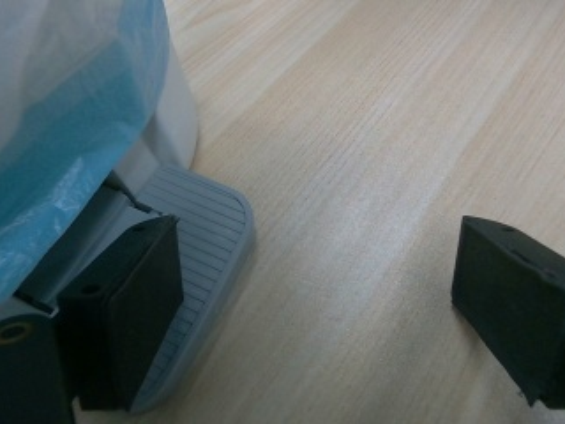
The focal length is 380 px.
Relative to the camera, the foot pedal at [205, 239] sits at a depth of 4.6 inches.
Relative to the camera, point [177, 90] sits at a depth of 5.2 inches.
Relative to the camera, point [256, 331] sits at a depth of 4.4 inches.
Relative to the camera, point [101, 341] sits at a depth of 2.5 inches.
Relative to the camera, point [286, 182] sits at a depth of 5.4 inches.
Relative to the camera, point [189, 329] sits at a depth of 4.2 inches.
